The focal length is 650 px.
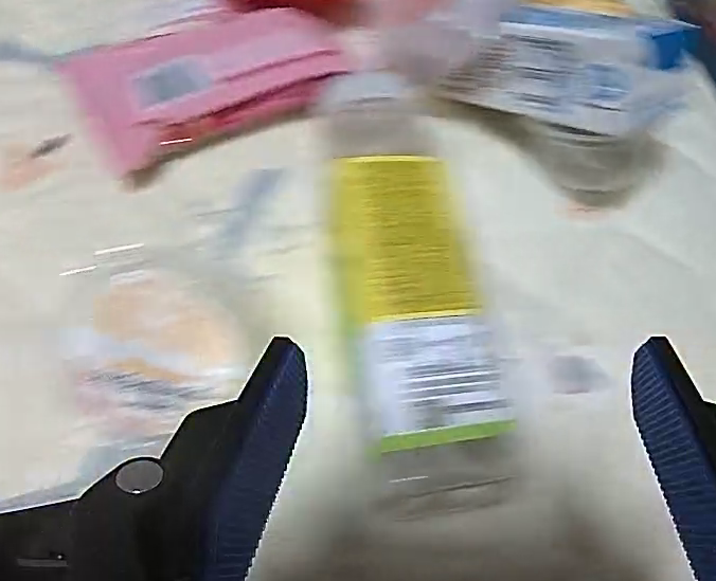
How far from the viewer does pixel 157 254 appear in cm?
23.4

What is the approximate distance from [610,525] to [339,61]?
0.22 meters

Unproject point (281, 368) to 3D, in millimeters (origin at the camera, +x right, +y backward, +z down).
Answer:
(-13, -110, 13)

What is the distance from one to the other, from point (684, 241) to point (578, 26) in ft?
0.42

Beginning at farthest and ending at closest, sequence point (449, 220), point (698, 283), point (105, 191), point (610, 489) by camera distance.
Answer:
point (698, 283), point (105, 191), point (610, 489), point (449, 220)

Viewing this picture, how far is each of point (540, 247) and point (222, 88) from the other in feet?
0.50

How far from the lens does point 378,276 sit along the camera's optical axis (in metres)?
0.19

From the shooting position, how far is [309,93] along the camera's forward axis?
0.27 m

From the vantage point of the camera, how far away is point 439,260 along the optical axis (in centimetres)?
19.6

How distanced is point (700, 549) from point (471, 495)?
0.15 m

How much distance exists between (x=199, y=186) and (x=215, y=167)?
12mm

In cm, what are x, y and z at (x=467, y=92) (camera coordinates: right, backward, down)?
(5.0, -28.8, -9.1)

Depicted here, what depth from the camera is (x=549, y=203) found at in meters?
0.29

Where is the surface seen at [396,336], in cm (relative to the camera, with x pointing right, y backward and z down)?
(1.1, -18.2, 1.3)

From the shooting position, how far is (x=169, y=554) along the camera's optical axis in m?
0.07

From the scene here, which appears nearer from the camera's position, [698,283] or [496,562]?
[496,562]

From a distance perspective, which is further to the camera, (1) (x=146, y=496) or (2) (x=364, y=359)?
(2) (x=364, y=359)

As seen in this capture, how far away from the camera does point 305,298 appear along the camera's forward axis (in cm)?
24.3

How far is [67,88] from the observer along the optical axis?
0.27 m

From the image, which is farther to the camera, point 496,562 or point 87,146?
point 87,146

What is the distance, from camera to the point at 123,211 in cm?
24.4

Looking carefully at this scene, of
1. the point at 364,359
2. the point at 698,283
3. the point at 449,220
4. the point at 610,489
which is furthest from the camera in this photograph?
the point at 698,283

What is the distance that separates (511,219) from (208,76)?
0.14m
